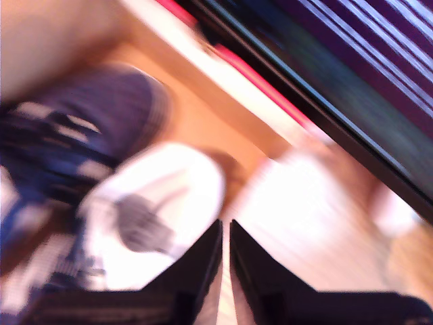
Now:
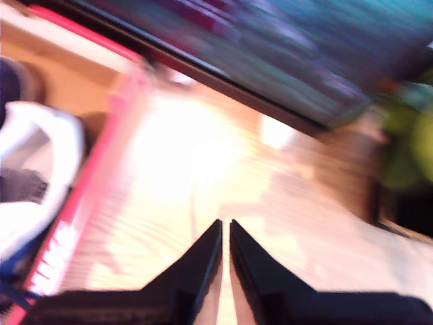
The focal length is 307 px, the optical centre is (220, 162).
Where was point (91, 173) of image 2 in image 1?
hidden
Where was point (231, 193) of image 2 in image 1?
[321, 264]
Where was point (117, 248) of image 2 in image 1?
hidden
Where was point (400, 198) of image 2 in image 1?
out of view
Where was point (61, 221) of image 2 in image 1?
hidden
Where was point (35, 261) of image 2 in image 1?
hidden
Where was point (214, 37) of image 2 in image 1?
[422, 137]
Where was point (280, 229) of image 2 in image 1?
hidden
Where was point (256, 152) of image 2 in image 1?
[355, 225]
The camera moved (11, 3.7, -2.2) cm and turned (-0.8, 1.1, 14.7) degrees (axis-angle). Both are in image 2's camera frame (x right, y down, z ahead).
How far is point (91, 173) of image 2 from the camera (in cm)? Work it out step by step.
Match in image 1: hidden, so can't triangulate
Depth by eye ≈ 25.5 cm
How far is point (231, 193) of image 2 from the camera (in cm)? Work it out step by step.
Match in image 1: (321, 264)
Lens distortion: small
Corrected for the turn = (321, 264) rotated by (0.8, -1.1, -14.7) degrees = (336, 231)
Shift in x = 336 - 231 = 105 px
Pixels from centre = 336 - 220 = 116 px
Depth = (focal length × move right - pixels from centre × move ahead) / shift = (307 × 11 - 116 × (-2.2)) / 105 = (3377 - (-255.2)) / 105 = 3632.2 / 105 = 34.6 cm
